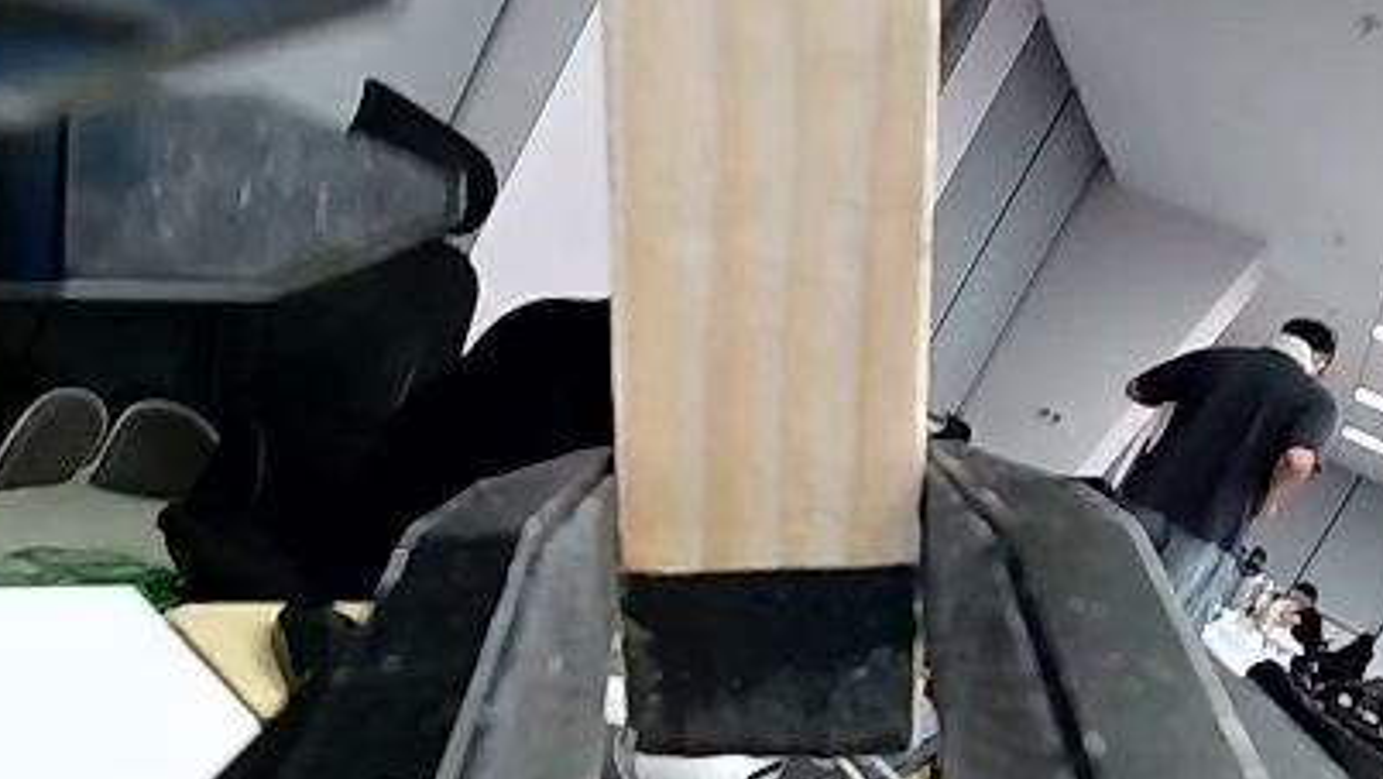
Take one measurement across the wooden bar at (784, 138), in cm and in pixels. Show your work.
Actual size ≈ 2.8 cm
Edge pixels: (609, 138), (931, 138)
Size in the image = 931 - 609 = 322 px
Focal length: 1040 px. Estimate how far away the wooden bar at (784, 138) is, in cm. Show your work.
Depth = focal length * actual size / size in the image = 1040 * 2.8 / 322 = 9.0 cm
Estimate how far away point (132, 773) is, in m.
0.499
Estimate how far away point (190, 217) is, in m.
0.145
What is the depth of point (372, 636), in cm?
6.7
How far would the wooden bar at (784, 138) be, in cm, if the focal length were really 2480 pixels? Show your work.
Depth = focal length * actual size / size in the image = 2480 * 2.8 / 322 = 21.6 cm
